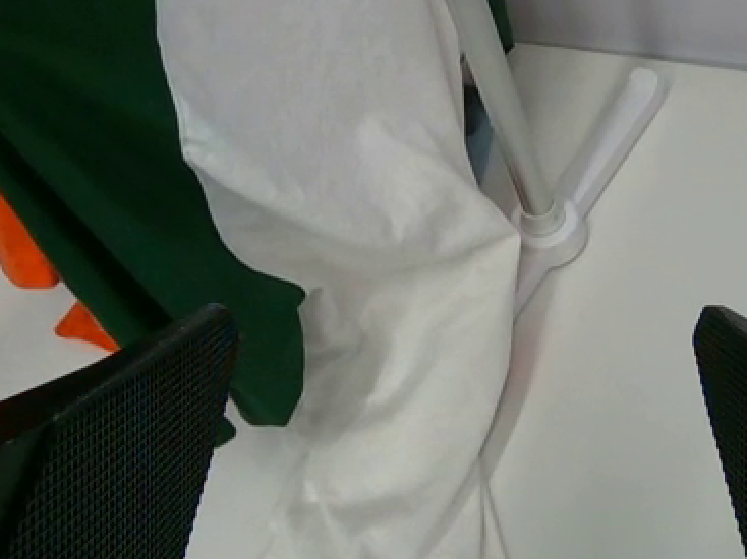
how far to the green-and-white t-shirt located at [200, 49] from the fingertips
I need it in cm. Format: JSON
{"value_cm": 31.3}
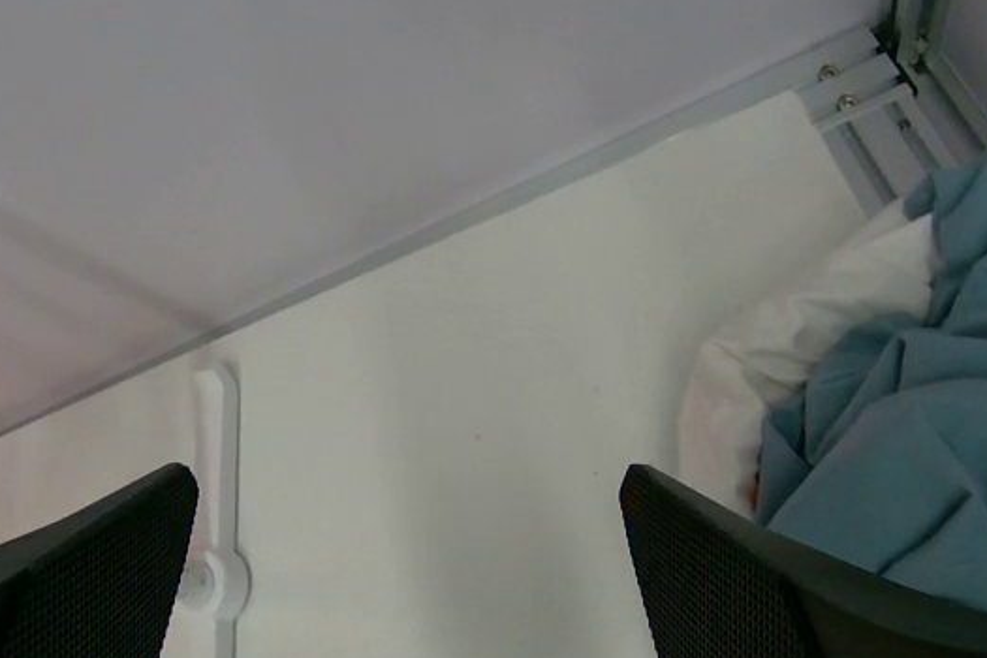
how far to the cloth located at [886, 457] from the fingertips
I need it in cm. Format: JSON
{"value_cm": 20.4}
